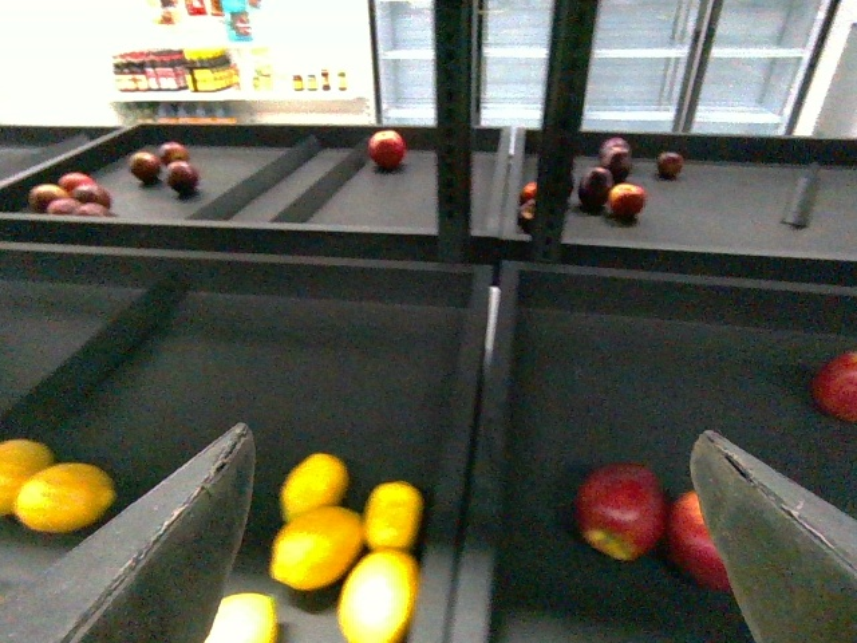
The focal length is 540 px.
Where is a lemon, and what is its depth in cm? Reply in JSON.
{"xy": [67, 496], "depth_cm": 51.5}
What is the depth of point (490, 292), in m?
0.806
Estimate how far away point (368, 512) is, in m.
0.513
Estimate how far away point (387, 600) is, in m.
0.420
